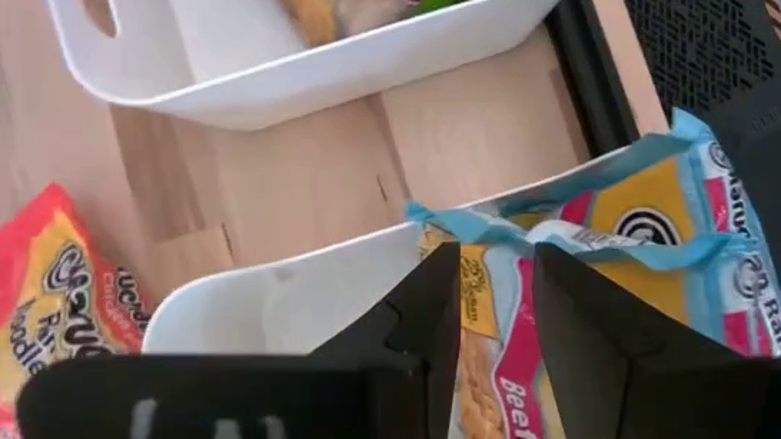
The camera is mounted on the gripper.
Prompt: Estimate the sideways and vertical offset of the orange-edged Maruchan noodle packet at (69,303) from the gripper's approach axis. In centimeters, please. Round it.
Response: left by 17 cm / down by 5 cm

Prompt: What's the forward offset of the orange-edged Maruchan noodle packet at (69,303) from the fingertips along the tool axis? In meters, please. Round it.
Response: ~0.06 m

